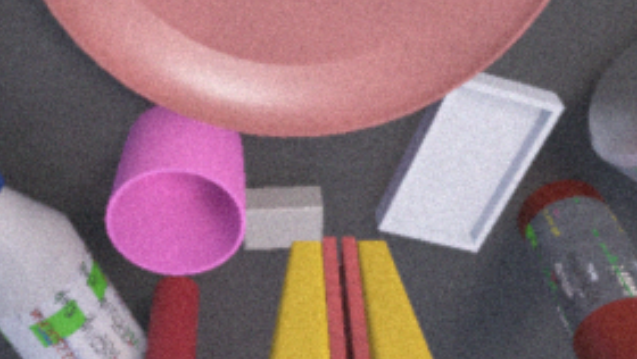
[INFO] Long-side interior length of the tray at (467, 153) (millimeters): 91 mm
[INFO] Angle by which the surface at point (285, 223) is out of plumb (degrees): 89 deg
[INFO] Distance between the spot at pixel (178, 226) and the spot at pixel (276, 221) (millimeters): 51 mm
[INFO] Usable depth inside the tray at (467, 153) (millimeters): 10 mm
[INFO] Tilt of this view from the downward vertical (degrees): 38 deg
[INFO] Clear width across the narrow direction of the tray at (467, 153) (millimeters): 51 mm
